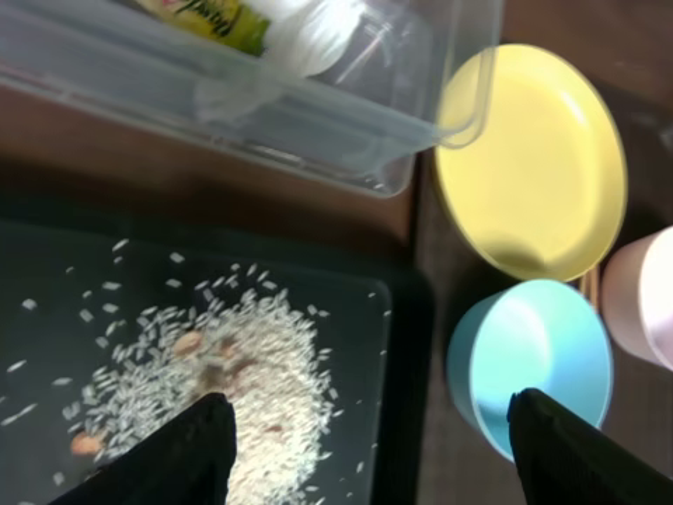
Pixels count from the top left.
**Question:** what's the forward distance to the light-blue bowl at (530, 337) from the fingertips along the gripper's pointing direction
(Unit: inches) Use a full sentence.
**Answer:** Only counting the approach direction, the light-blue bowl at (530, 337) is forward of the fingertip plane by 7.9 inches.

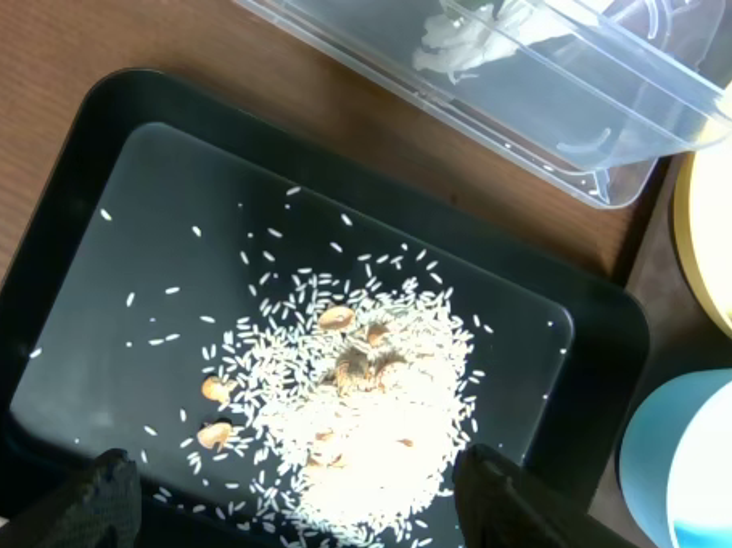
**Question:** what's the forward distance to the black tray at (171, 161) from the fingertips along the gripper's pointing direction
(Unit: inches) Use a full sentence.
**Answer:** Only counting the approach direction, the black tray at (171, 161) is forward of the fingertip plane by 6.9 inches.

